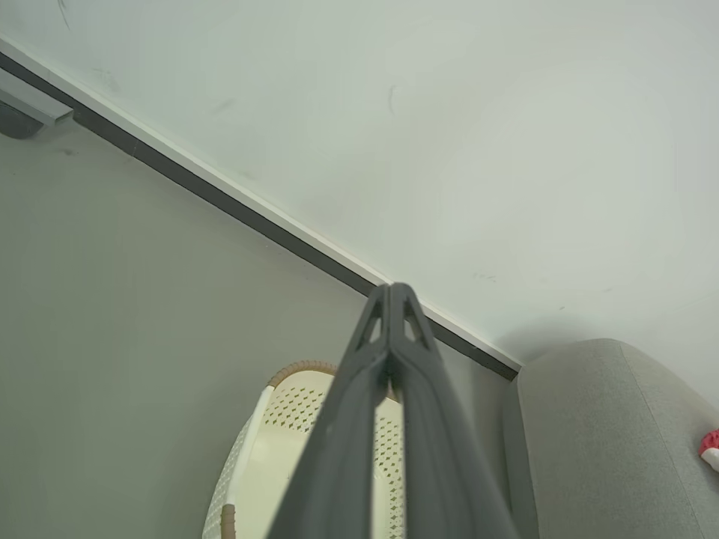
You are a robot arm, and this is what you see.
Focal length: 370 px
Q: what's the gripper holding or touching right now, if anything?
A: it doesn't seem to be holding anything, as its fingers look closed together.
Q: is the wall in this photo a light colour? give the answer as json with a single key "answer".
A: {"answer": "yes"}
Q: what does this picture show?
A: a grey gripper is over a cream basket with small holes on a grey floor, next to a pale wall and a grey upholstered piece of furniture.
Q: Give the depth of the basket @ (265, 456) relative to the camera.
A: It's 20.3 inches away.
